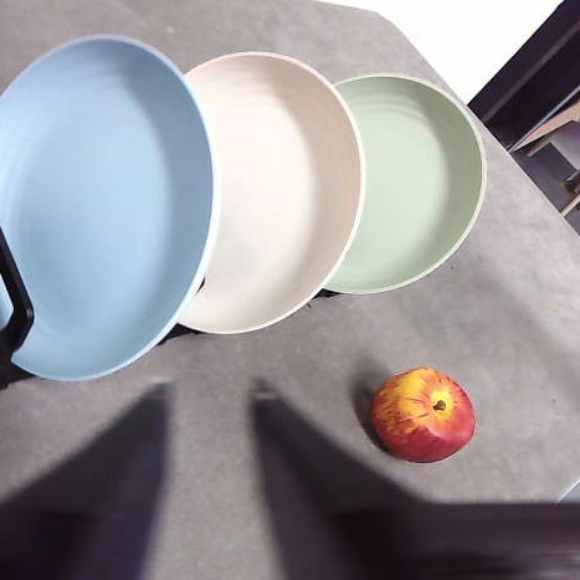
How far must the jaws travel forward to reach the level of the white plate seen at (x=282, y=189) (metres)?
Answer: 0.29 m
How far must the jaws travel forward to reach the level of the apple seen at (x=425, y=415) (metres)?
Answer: 0.25 m
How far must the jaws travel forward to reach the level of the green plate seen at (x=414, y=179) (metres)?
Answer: 0.39 m
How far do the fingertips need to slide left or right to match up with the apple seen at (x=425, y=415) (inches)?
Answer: 6 in to the right
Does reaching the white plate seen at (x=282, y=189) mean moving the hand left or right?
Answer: Right
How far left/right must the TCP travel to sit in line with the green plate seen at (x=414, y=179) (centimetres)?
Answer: 18 cm to the right
